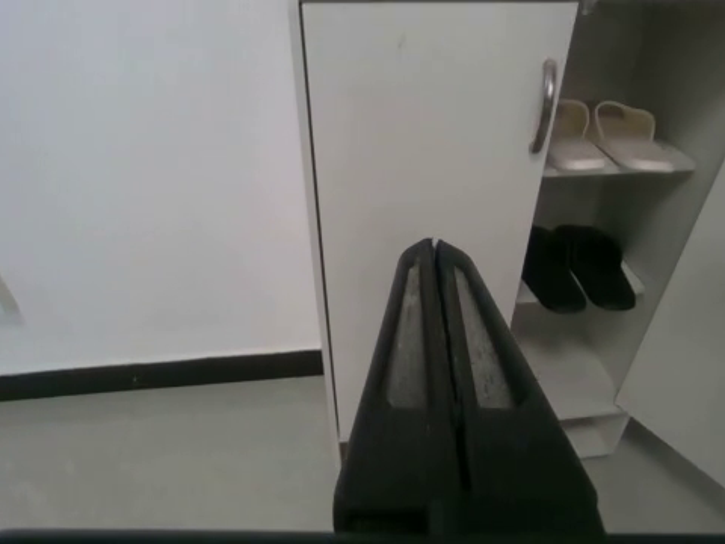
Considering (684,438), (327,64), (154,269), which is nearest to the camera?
(327,64)

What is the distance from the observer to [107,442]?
2.888ft

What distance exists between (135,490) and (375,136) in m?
0.712

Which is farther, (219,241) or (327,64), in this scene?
(219,241)

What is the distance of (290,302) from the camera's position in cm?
89.1

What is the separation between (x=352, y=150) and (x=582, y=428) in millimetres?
672

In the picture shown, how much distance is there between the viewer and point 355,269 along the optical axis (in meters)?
0.552

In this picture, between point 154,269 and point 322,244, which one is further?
point 154,269

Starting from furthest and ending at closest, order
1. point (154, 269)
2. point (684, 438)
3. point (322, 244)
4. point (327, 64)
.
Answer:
point (154, 269), point (684, 438), point (322, 244), point (327, 64)

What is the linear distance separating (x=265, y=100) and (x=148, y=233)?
282 millimetres

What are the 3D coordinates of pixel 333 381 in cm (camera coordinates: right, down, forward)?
(-3.9, 14.6, 65.9)

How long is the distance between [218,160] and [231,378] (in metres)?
0.441

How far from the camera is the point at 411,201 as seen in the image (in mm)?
509

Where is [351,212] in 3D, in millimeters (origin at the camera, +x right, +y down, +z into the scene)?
(-11, -61, 510)

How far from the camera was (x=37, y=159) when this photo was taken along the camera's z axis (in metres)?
0.700

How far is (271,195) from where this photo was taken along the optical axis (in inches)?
30.10

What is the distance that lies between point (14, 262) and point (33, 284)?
4.7 centimetres

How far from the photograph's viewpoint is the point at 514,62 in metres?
0.441

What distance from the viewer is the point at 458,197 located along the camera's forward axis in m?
0.513

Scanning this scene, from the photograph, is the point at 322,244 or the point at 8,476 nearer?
the point at 322,244

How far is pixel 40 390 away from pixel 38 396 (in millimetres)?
16

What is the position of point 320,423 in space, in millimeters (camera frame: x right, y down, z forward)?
(-75, 276, 895)

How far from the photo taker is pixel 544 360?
32.83 inches
